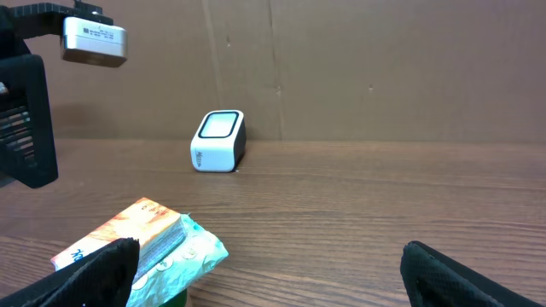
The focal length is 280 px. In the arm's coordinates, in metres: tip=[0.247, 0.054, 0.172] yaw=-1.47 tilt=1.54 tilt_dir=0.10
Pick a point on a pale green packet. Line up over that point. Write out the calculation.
Pale green packet: at (194, 258)
Spot straight below the gripper: below the picture
Error right in the picture: about -0.070 m
Error up in the picture: about 0.086 m
Picture right, in the arm's axes = (cos(yaw), sin(yaw)) = (cos(-1.47), sin(-1.47)) = (0.101, -0.995)
Picture up, in the arm's axes = (-sin(yaw), cos(yaw)) = (0.995, 0.101)
Move = error right * picture right + error up * picture up = -0.070 * (0.101, -0.995) + 0.086 * (0.995, 0.101) = (0.078, 0.078) m
New position = tip + move = (0.247, 0.054) + (0.078, 0.078) = (0.325, 0.132) m
Distance to move = sqrt(0.078^2 + 0.078^2) = 0.110 m
Lined up before the move (within 0.02 m)? 0.110 >= 0.02, so no
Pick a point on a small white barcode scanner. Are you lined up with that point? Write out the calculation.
Small white barcode scanner: at (218, 141)
Spot straight below the gripper: below the picture
Error right in the picture: about -0.112 m
Error up in the picture: about 0.406 m
Picture right, in the arm's axes = (cos(yaw), sin(yaw)) = (cos(-1.47), sin(-1.47)) = (0.101, -0.995)
Picture up, in the arm's axes = (-sin(yaw), cos(yaw)) = (0.995, 0.101)
Move = error right * picture right + error up * picture up = -0.112 * (0.101, -0.995) + 0.406 * (0.995, 0.101) = (0.393, 0.152) m
New position = tip + move = (0.247, 0.054) + (0.393, 0.152) = (0.640, 0.206) m
Distance to move = sqrt(0.393^2 + 0.152^2) = 0.421 m
Lined up (within 0.02 m)? 0.421 >= 0.02, so no
